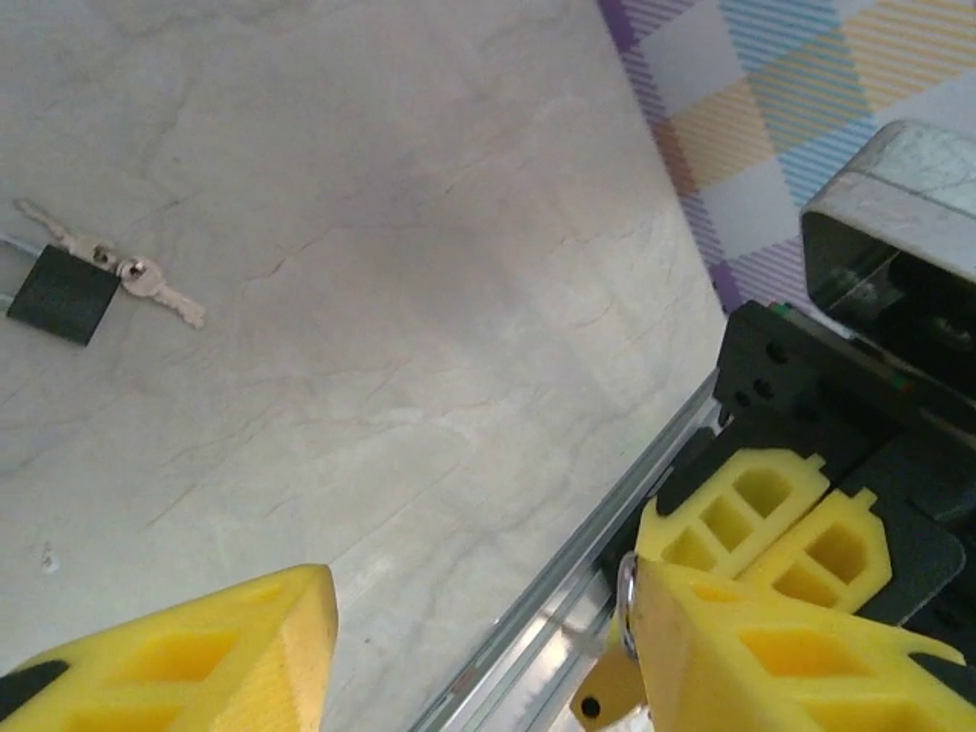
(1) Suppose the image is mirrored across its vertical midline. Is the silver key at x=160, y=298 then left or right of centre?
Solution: Right
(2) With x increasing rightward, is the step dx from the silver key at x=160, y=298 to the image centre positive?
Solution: Yes
